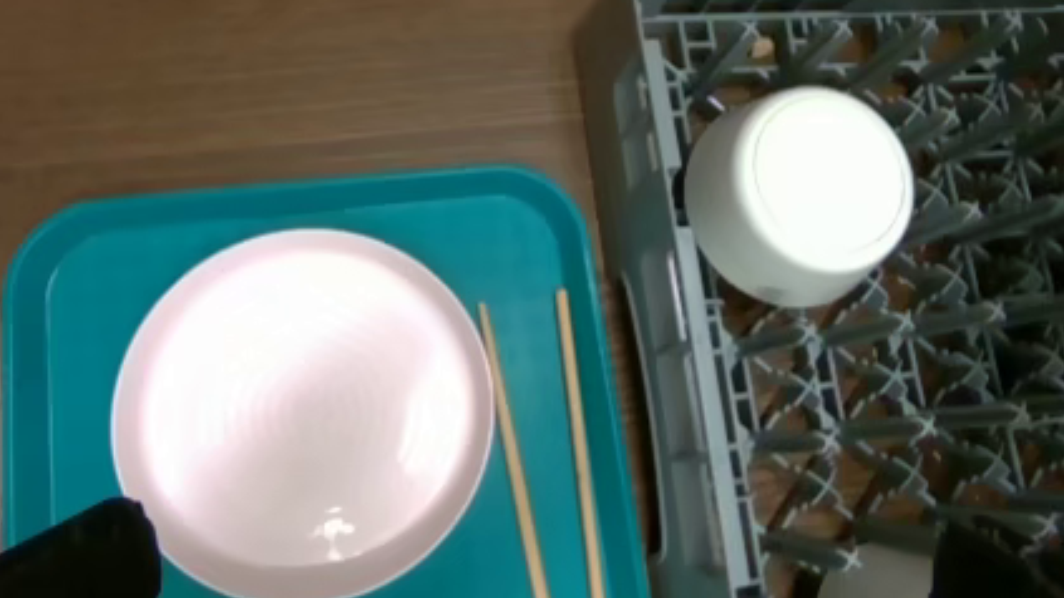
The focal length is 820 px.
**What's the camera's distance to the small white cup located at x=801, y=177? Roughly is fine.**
about 16 inches

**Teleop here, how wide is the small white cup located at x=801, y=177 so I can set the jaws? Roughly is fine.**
about 4 inches

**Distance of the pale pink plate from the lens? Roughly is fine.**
about 17 inches

